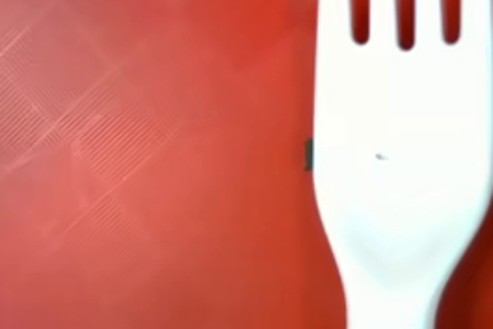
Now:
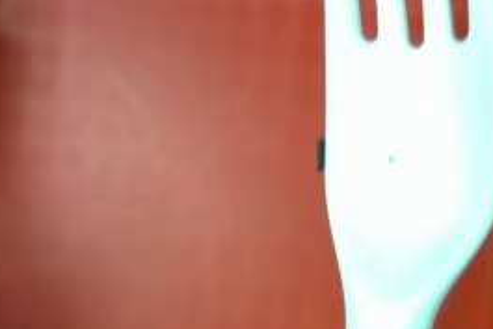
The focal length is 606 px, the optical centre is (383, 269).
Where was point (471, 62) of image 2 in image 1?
moved
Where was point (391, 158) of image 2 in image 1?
moved
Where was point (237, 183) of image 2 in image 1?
out of view
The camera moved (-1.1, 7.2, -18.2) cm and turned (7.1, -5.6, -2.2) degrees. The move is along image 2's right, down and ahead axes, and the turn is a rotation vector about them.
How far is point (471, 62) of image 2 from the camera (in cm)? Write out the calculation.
In image 1: it moved, so can't triangulate
Depth by eye: about 9.3 cm
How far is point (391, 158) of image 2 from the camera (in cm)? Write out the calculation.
In image 1: it moved, so can't triangulate
Depth by eye: about 9.2 cm
